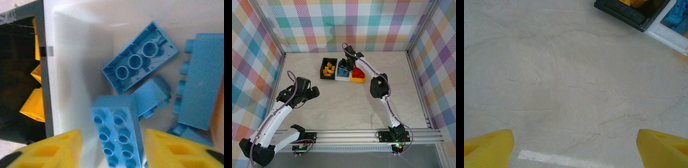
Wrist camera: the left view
To aim at the black bin near (17, 70), where should the TCP go, across and up or down? Answer in centimetres. Digits only. Positive means right and down. (-12.7, -0.9)
To aim at the white bin near (77, 70), where should the TCP go, across and up or down? Answer in centimetres. Digits only. Count right and down as positive. (-2.8, -3.5)
What's the along-axis gap between the gripper tips and the black bin near (17, 70)? Answer in centimetres. Digits only. 10.5
